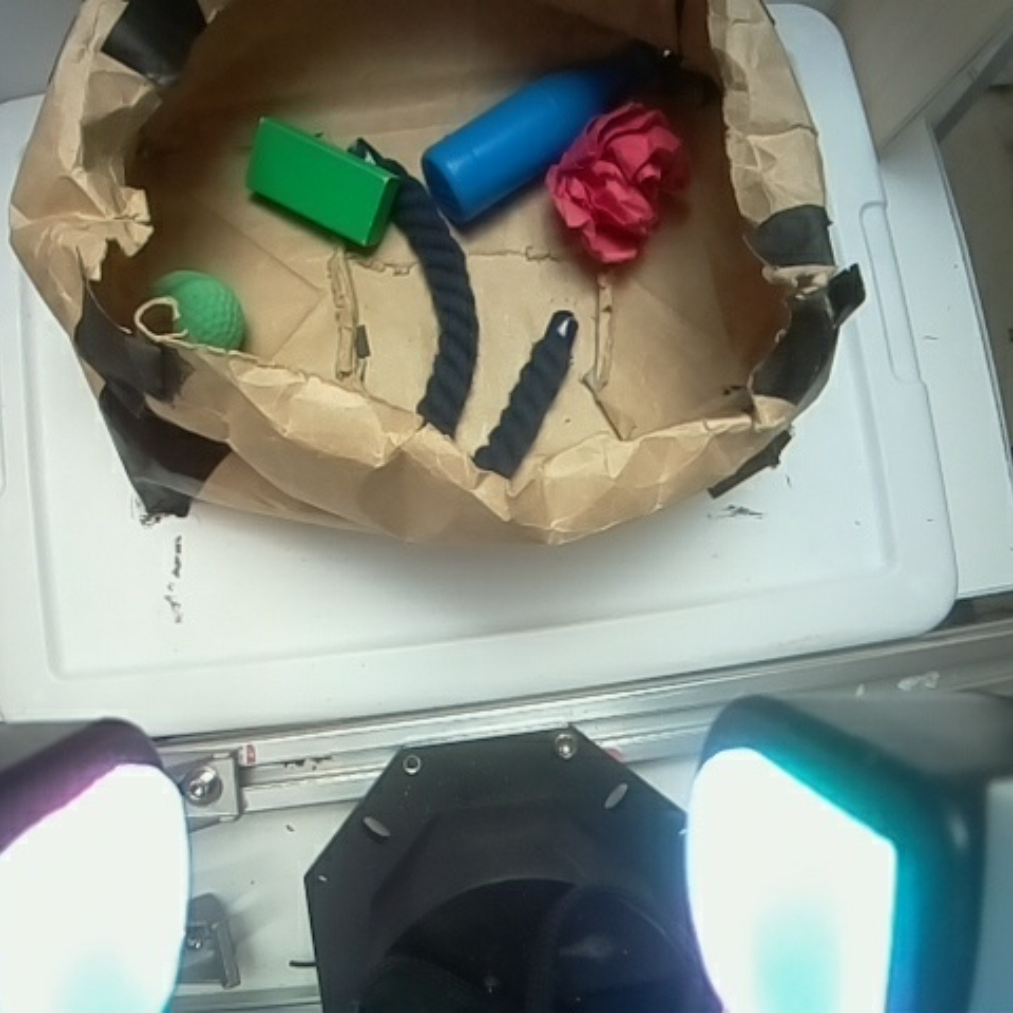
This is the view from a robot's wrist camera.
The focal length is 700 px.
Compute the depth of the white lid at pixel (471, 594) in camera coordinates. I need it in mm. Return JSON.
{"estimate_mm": 301}
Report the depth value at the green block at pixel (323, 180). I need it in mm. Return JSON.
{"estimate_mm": 289}
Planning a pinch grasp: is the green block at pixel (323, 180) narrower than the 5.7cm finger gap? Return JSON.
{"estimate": true}
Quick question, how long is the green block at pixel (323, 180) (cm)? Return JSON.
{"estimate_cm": 6.5}
